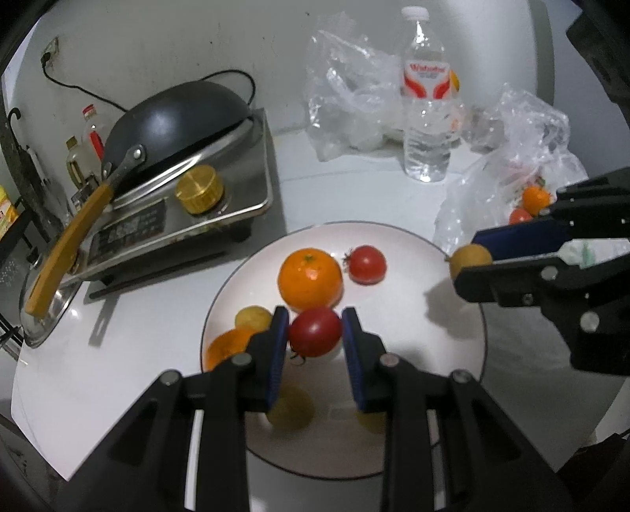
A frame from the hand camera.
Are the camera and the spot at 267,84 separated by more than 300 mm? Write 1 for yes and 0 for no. 1
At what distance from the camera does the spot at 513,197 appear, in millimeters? 217
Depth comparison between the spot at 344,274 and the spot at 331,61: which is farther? spot at 331,61
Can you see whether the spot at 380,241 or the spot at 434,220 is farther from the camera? spot at 434,220
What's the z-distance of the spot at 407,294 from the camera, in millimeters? 165
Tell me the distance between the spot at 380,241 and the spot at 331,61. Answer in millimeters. 279
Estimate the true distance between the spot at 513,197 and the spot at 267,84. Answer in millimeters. 538
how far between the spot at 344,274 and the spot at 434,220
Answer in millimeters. 120
